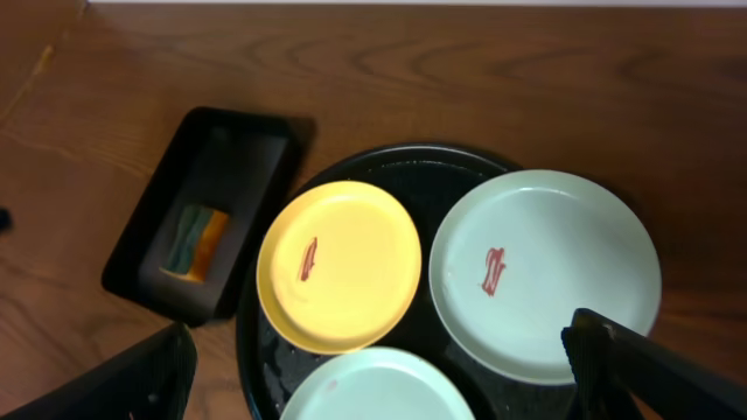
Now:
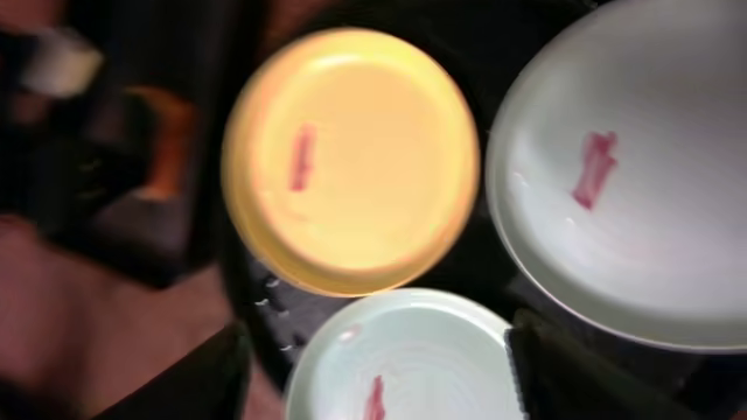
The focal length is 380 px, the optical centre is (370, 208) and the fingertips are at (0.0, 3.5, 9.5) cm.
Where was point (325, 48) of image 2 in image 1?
[335, 191]
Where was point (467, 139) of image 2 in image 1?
[417, 252]
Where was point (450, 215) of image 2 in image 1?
[404, 299]
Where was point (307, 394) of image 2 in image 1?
out of view
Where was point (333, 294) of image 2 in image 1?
[319, 354]
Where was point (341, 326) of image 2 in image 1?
[322, 380]
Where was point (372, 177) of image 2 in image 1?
[355, 273]
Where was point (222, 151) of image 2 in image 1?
[256, 250]
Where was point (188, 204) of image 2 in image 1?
[225, 283]
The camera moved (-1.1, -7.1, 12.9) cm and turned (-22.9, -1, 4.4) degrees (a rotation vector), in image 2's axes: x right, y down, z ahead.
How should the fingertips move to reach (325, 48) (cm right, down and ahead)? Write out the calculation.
Same point in image 1: (335, 191)
Lens distortion: small, but the parallax is too slight for a reliable depth
Estimated depth ≈ 27.0 cm
Right of the camera = (x - centre x) · depth / focal length = (325 - 370) · 27.0 / 380 = -3.2 cm
Down from the camera = (y - centre y) · depth / focal length = (48 - 208) · 27.0 / 380 = -11.4 cm
From the fingertips = (right, down, depth) - fingertips = (-3.2, -11.4, 27.0) - (0.0, 3.5, 9.5) = (-3.2, -14.9, 17.5) cm
Between the fingers? no
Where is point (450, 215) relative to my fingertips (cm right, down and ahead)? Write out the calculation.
Same point in image 1: (404, 299)
Lens distortion: small
Corrected for the turn = (404, 299) rotated by (22.9, 1, -4.4) degrees = (411, 142)
Shift in y = 142 - 215 = -73 px
Pixels from centre = 142 - 208 = -66 px
Depth = (focal length · move down - pixels from centre · move ahead) / shift = (380 · (-7.1) - (-66) · 12.9) / (-73) = (-2698 - (-851.4)) / (-73) = -1846.6 / (-73) = 25.3 cm
Right of the camera = (x - centre x) · depth / focal length = (450 - 370) · 25.3 / 380 = 5.3 cm
Down from the camera = (y - centre y) · depth / focal length = (215 - 208) · 25.3 / 380 = 0.5 cm
From the fingertips = (right, down, depth) - fingertips = (5.3, 0.5, 25.3) - (0.0, 3.5, 9.5) = (5.3, -3.0, 15.8) cm
Between the fingers? no
